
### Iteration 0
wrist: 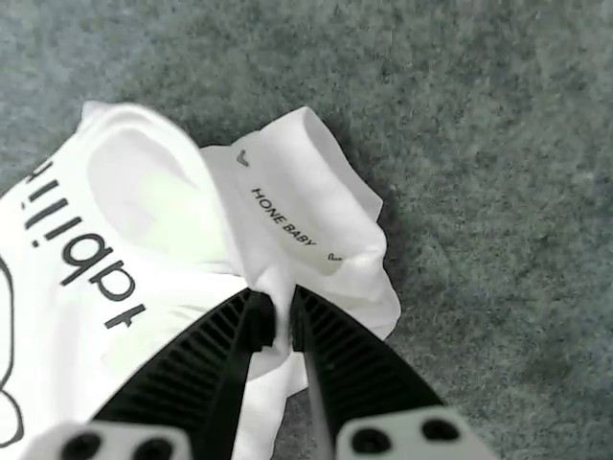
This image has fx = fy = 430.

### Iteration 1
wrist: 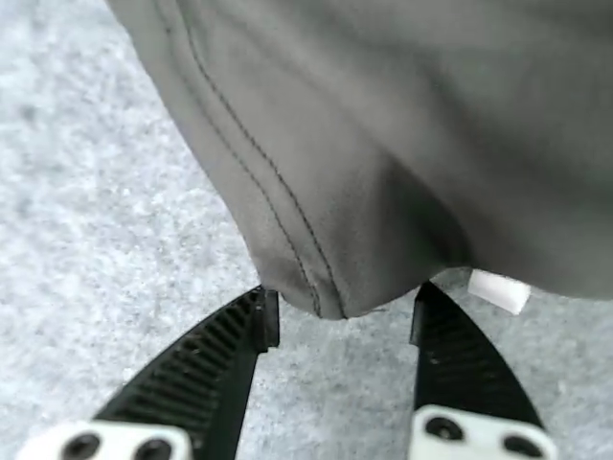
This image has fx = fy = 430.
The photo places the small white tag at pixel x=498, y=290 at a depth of 12.6 cm.
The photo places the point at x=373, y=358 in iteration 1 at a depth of 14.8 cm.
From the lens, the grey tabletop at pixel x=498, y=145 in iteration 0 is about 15.5 cm away.
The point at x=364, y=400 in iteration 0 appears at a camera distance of 8.3 cm.
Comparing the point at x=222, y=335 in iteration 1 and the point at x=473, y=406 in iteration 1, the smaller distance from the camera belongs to the point at x=473, y=406 in iteration 1.
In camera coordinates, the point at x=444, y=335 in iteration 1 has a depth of 9.8 cm.
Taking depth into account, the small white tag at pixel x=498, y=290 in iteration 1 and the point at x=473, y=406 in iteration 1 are 5.5 cm apart.
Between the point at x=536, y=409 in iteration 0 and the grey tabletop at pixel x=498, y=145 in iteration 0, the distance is 12.0 cm.
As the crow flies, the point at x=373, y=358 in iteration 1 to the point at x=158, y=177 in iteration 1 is 9.1 cm.
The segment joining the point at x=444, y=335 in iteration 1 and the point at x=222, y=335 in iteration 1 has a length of 5.0 cm.
